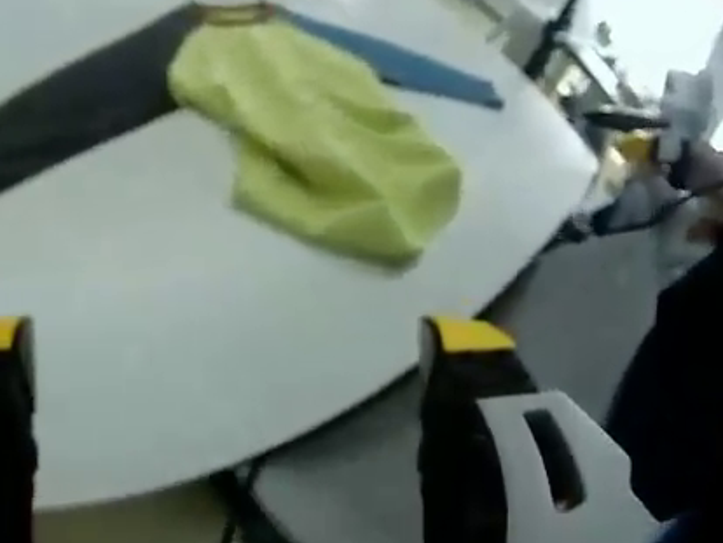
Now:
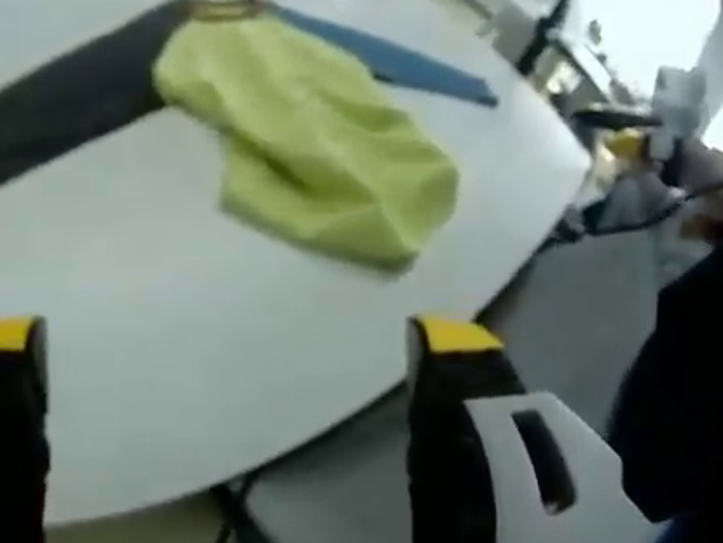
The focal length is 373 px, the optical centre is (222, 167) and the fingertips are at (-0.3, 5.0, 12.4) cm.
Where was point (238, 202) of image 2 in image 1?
[250, 201]
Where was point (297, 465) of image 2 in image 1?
[303, 451]
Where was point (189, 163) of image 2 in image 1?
[201, 162]
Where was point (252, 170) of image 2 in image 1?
[263, 170]
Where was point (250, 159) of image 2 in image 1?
[261, 160]
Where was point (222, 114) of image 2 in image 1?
[235, 117]
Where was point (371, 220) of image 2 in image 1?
[375, 218]
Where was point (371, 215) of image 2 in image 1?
[375, 213]
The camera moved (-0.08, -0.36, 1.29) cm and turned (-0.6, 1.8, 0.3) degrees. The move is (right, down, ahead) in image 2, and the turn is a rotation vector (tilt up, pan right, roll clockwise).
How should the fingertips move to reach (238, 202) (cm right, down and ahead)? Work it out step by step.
Match in image 1: (250, 201)
Lens distortion: small
Corrected for the turn = (250, 201) rotated by (0.6, -1.8, -0.3) degrees = (238, 197)
Shift in y = 197 − 202 = -5 px, too small to triangulate
Estimated depth ≈ 29.6 cm
Right of the camera = (x − centre x) × depth ÷ focal length = (238 − 222) × 29.6 ÷ 373 = 1.3 cm
Down from the camera = (y − centre y) × depth ÷ focal length = (202 − 167) × 29.6 ÷ 373 = 2.8 cm
Offset = (right, down, depth) − fingertips = (1.3, 2.8, 29.6) − (-0.3, 5.0, 12.4) = (1.6, -2.2, 17.2) cm
Would the fingertips close on that exact spot? no
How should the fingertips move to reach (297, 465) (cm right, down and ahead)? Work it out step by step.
Match in image 1: (303, 451)
Lens distortion: too large to triangulate
Estimated depth ≈ 18.0 cm
Right of the camera ≈ 4.8 cm
Down from the camera ≈ 19.3 cm
Offset = (right, down, depth) − fingertips = (4.8, 19.3, 18.0) − (-0.3, 5.0, 12.4) = (5.1, 14.3, 5.6) cm
Would the fingertips close on that exact spot? no
